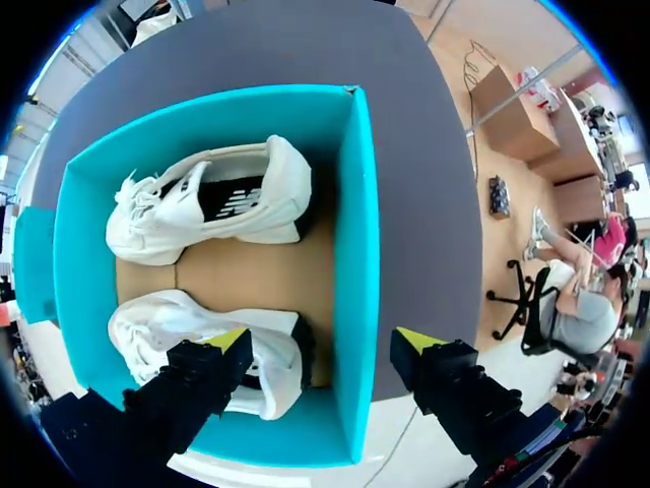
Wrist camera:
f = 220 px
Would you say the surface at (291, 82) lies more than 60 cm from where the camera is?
No
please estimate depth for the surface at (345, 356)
Roughly 16.6 cm from the viewpoint.
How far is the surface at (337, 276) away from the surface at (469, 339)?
Best guess: 25.5 cm.
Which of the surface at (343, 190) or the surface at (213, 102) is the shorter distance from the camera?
It looks like the surface at (213, 102) is nearer.
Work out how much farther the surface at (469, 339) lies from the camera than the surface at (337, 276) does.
Around 3.6 cm, I think.
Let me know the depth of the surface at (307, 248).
That's 25.0 cm.
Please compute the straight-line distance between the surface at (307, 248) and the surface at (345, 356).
roughly 13.0 cm
